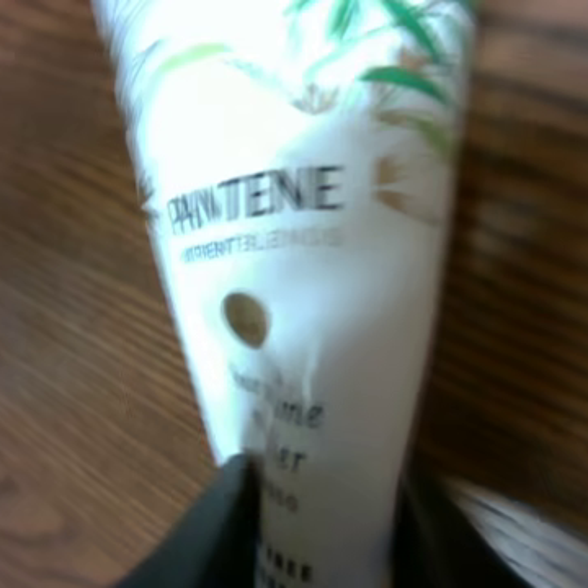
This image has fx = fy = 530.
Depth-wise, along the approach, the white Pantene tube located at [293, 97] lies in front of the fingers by 2.7 cm.
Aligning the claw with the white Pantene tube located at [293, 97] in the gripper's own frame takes 0.5 cm to the left and 6.4 cm up.
